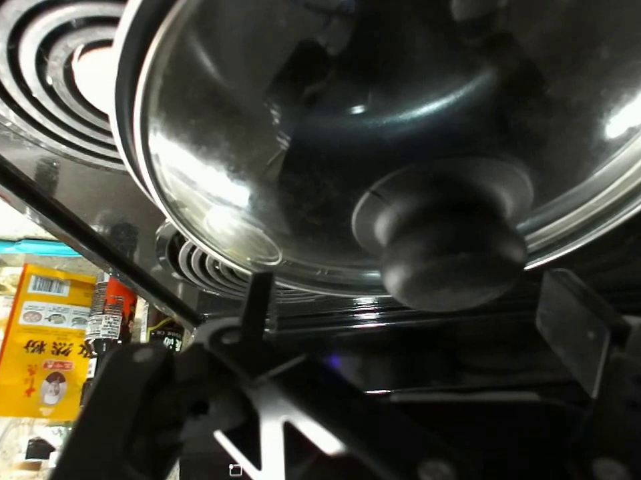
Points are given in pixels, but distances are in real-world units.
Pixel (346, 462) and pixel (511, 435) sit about 0.031 meters from each other.
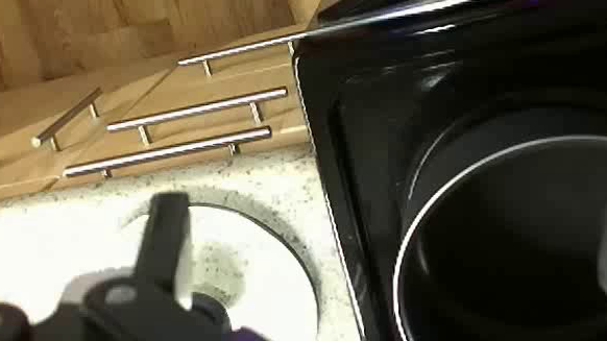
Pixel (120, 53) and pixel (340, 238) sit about 1.028 meters from each other.
